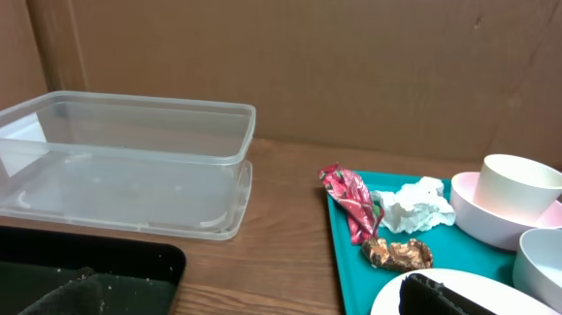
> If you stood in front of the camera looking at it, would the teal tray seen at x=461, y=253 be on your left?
yes
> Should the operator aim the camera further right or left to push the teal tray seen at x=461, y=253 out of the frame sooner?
left
